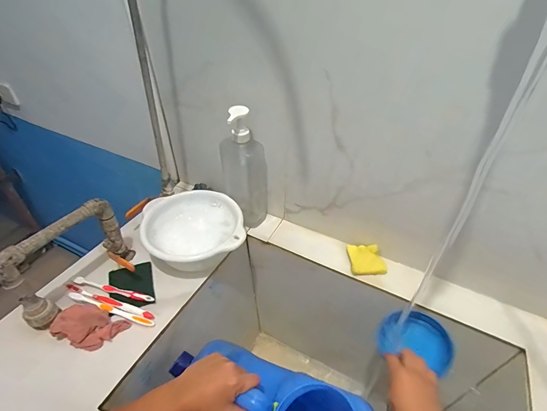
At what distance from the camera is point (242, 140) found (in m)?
0.638

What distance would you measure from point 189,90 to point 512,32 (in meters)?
0.579

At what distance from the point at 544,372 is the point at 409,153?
0.434 meters

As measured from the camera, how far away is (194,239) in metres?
0.651

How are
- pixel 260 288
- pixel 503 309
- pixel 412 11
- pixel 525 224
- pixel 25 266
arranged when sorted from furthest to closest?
pixel 25 266 → pixel 260 288 → pixel 503 309 → pixel 525 224 → pixel 412 11

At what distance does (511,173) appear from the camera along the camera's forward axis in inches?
18.82

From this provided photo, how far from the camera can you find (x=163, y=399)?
1.315 ft

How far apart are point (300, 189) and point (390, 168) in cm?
20.4

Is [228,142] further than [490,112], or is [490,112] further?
[228,142]

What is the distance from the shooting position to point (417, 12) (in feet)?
1.467

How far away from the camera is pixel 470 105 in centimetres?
47.1

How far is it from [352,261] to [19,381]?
639 mm

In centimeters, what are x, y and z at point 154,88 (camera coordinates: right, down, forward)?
(-28.3, -28.0, 76.3)

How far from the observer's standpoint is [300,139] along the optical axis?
0.630 meters

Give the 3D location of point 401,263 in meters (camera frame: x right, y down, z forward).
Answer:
(0.273, 0.124, 0.651)

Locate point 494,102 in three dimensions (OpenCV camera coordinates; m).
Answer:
(0.330, -0.153, 0.452)

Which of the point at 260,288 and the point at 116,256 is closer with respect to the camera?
the point at 116,256

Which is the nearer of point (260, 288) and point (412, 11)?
point (412, 11)

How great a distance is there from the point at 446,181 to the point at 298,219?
1.075 feet

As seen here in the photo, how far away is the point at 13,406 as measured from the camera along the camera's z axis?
1.763 feet

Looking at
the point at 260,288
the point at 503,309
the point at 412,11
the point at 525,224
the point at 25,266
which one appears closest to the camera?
the point at 412,11

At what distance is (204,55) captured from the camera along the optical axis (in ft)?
2.114

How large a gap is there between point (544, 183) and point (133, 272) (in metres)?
0.757
